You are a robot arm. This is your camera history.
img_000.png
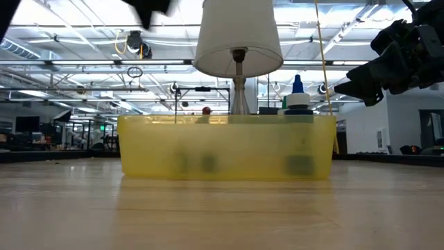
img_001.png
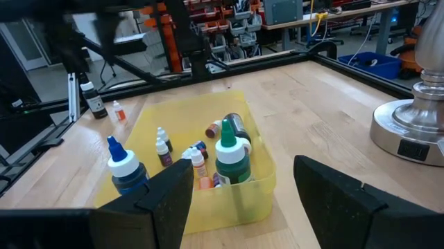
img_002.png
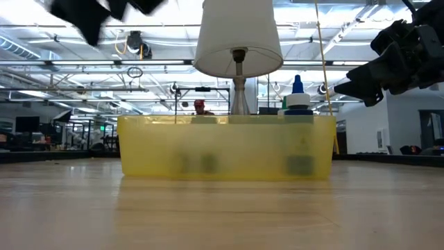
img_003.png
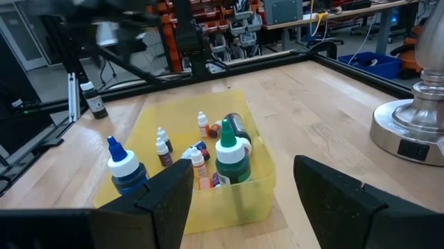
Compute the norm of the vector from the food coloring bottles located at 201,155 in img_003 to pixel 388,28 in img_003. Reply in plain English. Somewhere around 105.8 inches.
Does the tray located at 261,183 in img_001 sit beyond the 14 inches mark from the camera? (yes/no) no
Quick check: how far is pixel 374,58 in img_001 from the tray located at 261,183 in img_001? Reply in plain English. Straight line: 99.0 inches.
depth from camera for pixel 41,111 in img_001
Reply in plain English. Roughly 26.3 inches from the viewpoint.
